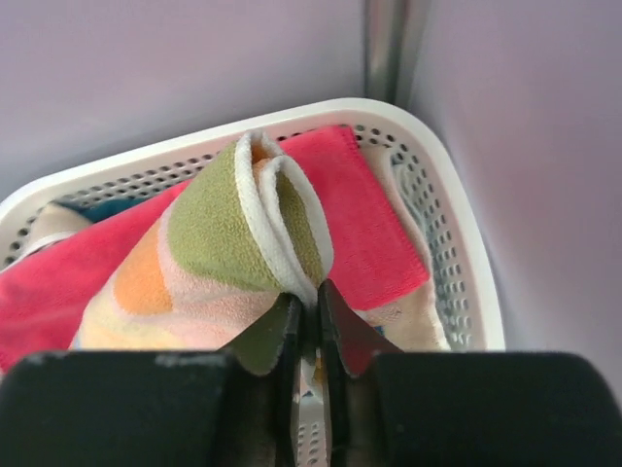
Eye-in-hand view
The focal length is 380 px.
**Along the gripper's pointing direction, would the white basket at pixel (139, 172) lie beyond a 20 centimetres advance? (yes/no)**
no

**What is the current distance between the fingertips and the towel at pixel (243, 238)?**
4.2 centimetres

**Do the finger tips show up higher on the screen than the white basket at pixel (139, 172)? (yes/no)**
no

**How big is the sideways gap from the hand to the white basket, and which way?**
left 12.9 centimetres

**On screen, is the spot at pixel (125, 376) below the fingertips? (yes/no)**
yes

